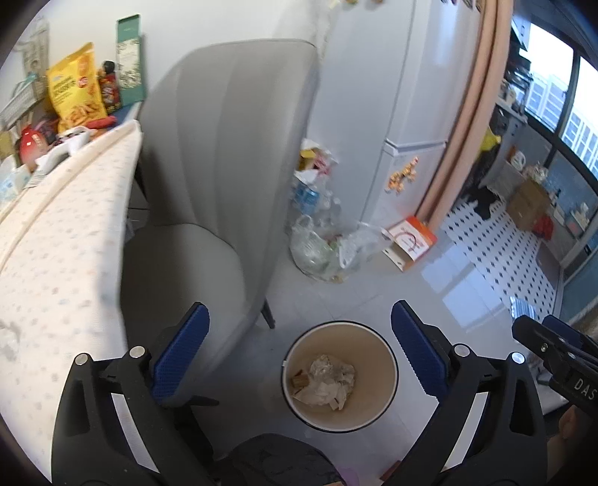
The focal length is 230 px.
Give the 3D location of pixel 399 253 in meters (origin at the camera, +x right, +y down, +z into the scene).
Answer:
(0.501, 0.070, 1.072)

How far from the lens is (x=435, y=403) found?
0.64 metres

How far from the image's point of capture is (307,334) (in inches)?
17.35

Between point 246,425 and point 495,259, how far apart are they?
1.74 m

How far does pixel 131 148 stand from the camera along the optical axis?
0.31 meters

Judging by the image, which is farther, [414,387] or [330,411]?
[414,387]

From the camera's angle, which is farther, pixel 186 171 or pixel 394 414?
pixel 394 414

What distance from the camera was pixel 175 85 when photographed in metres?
0.39

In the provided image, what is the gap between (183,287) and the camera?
1.519 ft

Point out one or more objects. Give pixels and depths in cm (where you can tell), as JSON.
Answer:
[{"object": "dotted cloth", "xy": [56, 243]}, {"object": "grey padded chair", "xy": [224, 168], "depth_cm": 43.2}, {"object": "small brown scrap", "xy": [300, 381], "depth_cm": 56.7}, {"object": "round white bin", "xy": [389, 374], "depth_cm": 41.4}]

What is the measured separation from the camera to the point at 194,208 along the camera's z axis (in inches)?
21.93

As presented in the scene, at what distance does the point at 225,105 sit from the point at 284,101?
0.632ft

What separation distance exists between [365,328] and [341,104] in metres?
0.82

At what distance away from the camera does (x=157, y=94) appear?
39.1 cm

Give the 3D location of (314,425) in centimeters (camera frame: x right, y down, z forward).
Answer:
(3.0, 34.7, 32.4)

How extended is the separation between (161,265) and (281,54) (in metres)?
0.52

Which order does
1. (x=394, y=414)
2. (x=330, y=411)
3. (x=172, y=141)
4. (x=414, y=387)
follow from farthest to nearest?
1. (x=414, y=387)
2. (x=394, y=414)
3. (x=330, y=411)
4. (x=172, y=141)

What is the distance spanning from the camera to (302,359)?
1.960 ft
